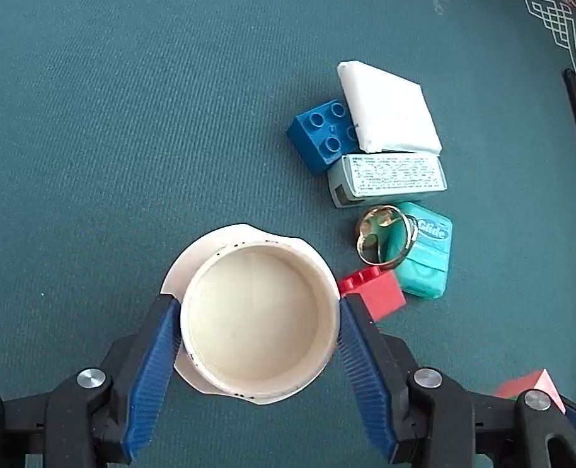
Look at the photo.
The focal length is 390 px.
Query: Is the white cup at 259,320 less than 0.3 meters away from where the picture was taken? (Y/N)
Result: Y
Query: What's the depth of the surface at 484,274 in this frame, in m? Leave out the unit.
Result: 0.237
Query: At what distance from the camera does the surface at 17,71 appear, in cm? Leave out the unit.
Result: 17.5
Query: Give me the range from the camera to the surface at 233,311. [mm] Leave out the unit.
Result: 120
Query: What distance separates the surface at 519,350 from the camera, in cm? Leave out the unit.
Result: 23.4
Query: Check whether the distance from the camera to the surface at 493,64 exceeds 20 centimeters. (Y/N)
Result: Y
